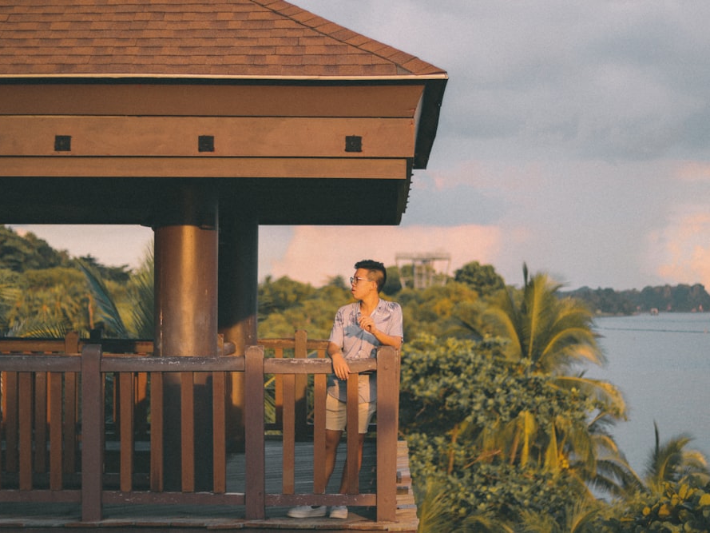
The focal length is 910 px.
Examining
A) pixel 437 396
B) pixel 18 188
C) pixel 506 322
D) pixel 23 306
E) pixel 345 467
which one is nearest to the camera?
pixel 345 467

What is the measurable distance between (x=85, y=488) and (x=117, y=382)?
300 centimetres

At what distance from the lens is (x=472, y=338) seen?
31528mm

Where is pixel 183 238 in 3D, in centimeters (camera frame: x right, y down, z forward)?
(-124, -20, 656)

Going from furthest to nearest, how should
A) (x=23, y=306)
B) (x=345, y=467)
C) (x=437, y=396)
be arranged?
(x=23, y=306) > (x=437, y=396) > (x=345, y=467)

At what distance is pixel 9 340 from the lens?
8.53 m

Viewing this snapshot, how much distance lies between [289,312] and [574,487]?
103 ft

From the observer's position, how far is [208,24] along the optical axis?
675cm

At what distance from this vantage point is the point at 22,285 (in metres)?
53.0

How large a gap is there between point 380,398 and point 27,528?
2.37 metres

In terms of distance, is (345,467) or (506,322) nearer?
(345,467)

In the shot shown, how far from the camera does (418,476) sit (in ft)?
63.1

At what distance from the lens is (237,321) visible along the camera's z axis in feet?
28.3

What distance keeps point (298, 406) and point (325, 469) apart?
338 centimetres

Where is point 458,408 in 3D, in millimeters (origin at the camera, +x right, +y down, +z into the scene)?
(2356, 3251, 20782)

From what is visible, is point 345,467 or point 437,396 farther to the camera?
point 437,396

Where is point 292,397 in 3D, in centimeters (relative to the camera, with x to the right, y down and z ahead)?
(-36, 76, 524)

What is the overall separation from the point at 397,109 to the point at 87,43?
2.29m

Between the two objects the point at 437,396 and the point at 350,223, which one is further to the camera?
the point at 437,396

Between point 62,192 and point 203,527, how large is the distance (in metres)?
3.59

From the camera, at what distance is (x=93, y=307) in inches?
1653

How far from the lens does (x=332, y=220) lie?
10.4 metres

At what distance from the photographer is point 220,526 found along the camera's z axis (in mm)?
5627
